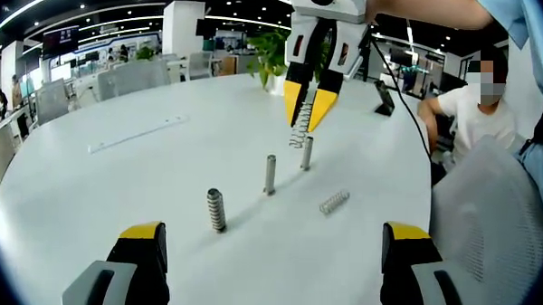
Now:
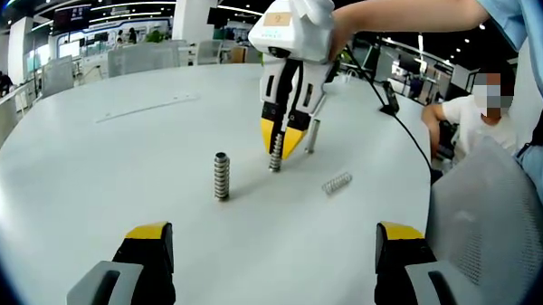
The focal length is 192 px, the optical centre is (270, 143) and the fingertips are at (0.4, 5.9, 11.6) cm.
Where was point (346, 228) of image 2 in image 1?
[345, 248]
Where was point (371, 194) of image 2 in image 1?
[370, 206]
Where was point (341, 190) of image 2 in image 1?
[338, 208]
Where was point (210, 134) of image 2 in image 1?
[205, 160]
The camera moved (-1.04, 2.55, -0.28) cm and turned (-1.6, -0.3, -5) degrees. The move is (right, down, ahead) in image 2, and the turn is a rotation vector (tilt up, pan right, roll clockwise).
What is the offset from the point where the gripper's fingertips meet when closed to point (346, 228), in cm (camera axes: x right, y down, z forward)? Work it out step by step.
Same point in image 1: (345, 248)
Lens distortion: too large to triangulate
Estimated depth: about 19.0 cm
Right of the camera: about 8.6 cm
Down from the camera: about 9.7 cm
From the fingertips = (right, down, depth) - fingertips = (8.6, 9.7, 19.0) - (0.4, 5.9, 11.6) = (8.2, 3.8, 7.4) cm
Between the fingers? no
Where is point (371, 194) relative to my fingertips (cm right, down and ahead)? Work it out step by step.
Same point in image 1: (370, 206)
Lens distortion: too large to triangulate
Estimated depth: about 24.6 cm
Right of the camera: about 14.7 cm
Down from the camera: about 7.4 cm
From the fingertips = (right, down, depth) - fingertips = (14.7, 7.4, 24.6) - (0.4, 5.9, 11.6) = (14.3, 1.5, 13.0) cm
Between the fingers? no
